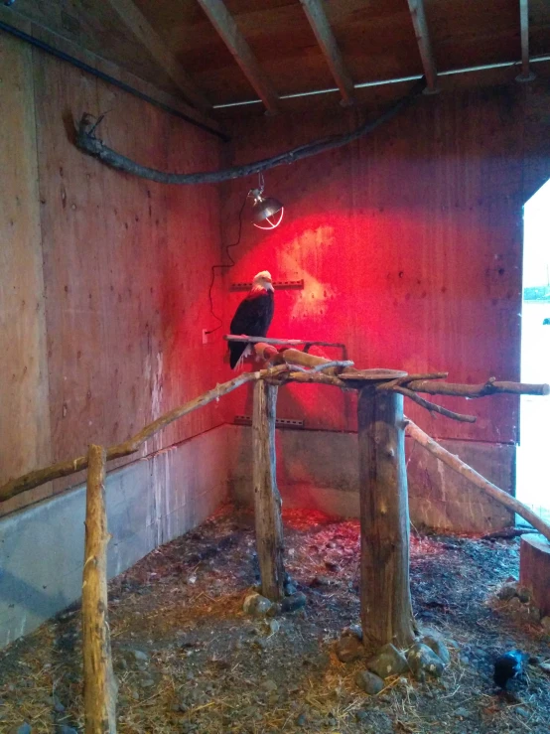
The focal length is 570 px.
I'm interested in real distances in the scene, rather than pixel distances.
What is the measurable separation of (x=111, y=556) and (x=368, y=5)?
3.63 m

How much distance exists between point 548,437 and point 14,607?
15.6 ft

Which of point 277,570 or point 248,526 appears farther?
point 248,526

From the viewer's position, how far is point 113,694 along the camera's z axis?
1.62m

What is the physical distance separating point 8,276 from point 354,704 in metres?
2.43

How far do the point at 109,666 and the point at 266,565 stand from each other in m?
1.50

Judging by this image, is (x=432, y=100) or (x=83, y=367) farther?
(x=432, y=100)

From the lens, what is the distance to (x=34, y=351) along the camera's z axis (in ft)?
9.51

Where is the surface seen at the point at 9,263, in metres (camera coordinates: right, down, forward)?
(-1.28, -0.50, 2.74)

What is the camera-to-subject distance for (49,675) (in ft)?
8.05

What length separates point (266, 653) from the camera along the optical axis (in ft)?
8.61

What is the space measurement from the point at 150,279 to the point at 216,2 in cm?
170

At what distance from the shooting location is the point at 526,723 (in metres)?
2.12

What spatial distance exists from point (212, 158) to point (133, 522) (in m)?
2.87

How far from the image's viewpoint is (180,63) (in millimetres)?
3936

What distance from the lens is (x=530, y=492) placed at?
4488mm

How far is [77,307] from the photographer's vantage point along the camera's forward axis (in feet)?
10.5

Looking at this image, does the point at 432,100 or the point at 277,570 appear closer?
the point at 277,570

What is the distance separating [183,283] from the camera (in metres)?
4.23

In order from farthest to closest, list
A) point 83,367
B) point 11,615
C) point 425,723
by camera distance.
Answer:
point 83,367 > point 11,615 > point 425,723

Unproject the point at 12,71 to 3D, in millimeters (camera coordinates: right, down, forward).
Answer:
(-1267, -1427, 2740)

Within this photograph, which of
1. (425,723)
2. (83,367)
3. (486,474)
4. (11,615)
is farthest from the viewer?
(486,474)

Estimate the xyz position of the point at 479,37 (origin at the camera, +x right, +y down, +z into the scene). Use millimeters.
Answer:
(1258, -2032, 3502)
